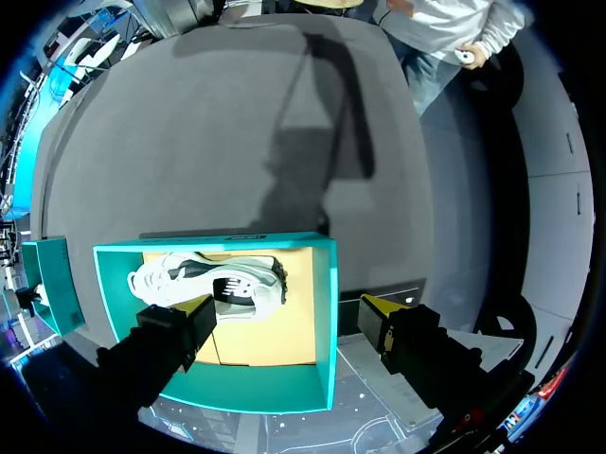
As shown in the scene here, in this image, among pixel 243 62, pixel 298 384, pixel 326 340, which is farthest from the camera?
pixel 243 62

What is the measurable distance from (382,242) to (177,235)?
398 mm

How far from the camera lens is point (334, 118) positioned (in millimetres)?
350

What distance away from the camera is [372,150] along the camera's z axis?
0.358m

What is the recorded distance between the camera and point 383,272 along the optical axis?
369 mm

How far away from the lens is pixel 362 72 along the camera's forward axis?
0.348m

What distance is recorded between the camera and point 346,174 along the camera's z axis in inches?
14.03

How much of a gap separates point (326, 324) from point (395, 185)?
292 millimetres

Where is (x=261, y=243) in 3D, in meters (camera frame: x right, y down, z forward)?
(-0.037, 0.018, 0.209)

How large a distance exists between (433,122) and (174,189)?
0.613m

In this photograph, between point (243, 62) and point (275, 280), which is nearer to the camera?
point (275, 280)

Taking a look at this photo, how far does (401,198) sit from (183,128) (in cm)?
47.1

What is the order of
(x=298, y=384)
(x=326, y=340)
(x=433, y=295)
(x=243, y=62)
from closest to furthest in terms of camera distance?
(x=326, y=340) < (x=298, y=384) < (x=243, y=62) < (x=433, y=295)

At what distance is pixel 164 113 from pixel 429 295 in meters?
0.745

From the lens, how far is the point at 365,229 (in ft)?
1.190

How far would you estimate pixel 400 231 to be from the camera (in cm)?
36.8

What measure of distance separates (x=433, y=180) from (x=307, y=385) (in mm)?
509

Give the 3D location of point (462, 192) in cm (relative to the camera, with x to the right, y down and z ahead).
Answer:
(43.0, -8.8, 38.1)

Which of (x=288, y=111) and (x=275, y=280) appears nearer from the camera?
(x=275, y=280)

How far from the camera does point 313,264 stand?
1.131 ft

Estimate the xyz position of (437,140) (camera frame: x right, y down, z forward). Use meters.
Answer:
(0.349, -0.212, 0.370)

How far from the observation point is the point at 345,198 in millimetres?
358
